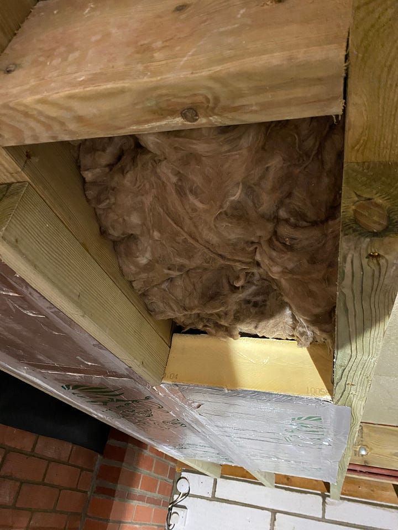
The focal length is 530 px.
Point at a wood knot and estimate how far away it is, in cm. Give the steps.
Pixel: (371, 215)
Edge pixels: (355, 203), (386, 227)
Size in pixels = sqrt((386 - 355)^2 + (227 - 203)^2) = 39 px
Actual size ≈ 4.4 cm
Depth = focal length * actual size / size in pixels = 530 * 4.4 / 39 = 59.8 cm
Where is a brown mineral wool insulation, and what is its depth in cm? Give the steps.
Pixel: (225, 223)
Edge pixels: (82, 170), (336, 263)
Size in pixels = sqrt((336 - 82)^2 + (263 - 170)^2) = 270 px
Actual size ≈ 38.7 cm
Depth = focal length * actual size / size in pixels = 530 * 38.7 / 270 = 76.0 cm
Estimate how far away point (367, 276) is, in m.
0.646
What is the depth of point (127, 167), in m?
0.751
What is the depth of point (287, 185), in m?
0.702
